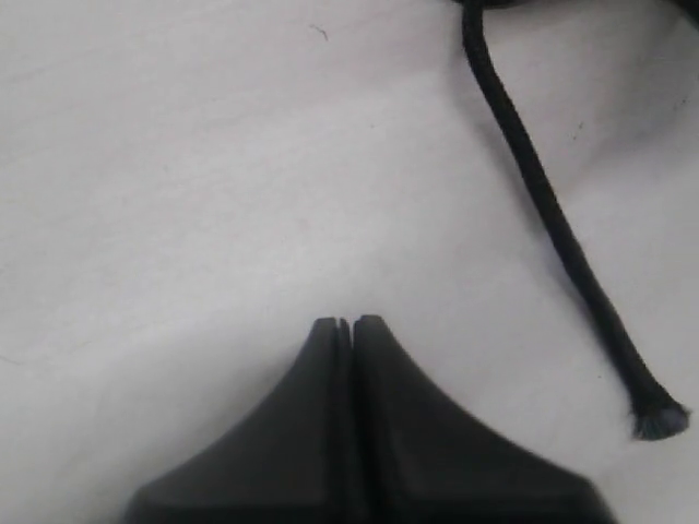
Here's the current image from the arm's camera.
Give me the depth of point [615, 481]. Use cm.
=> About 16.3 centimetres.
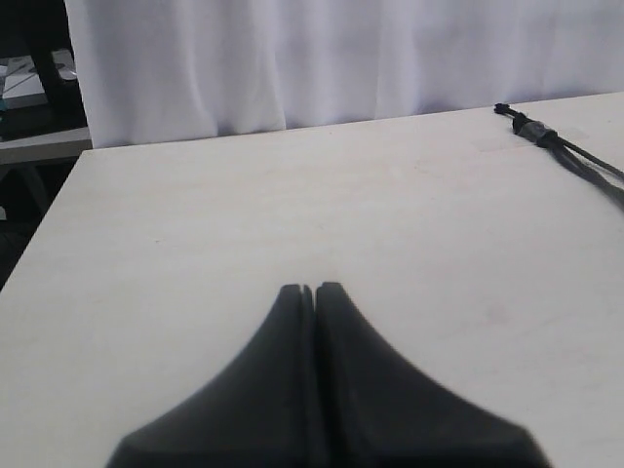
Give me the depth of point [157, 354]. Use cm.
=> About 35.2 centimetres.
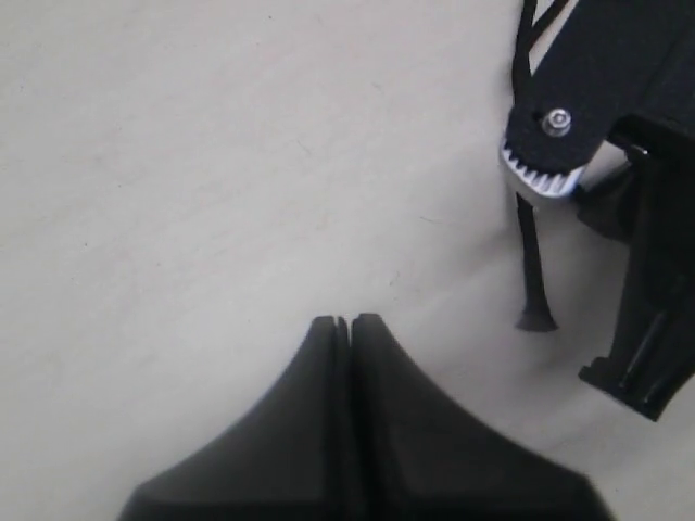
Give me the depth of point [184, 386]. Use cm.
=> About 27.2 centimetres.
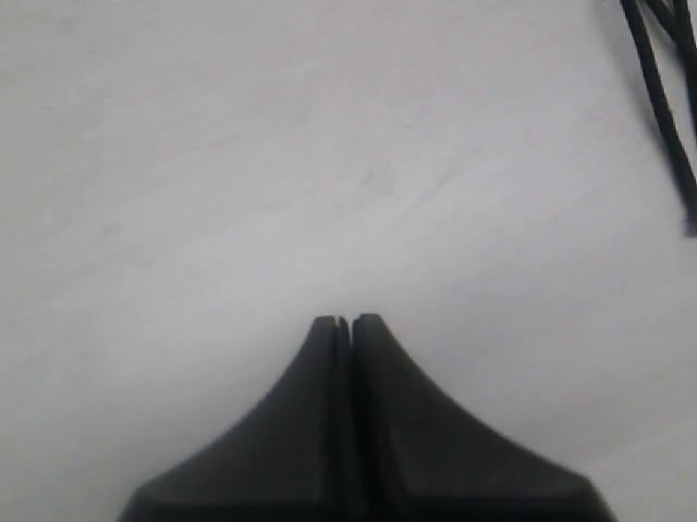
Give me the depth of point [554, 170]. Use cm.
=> About 27.4 centimetres.
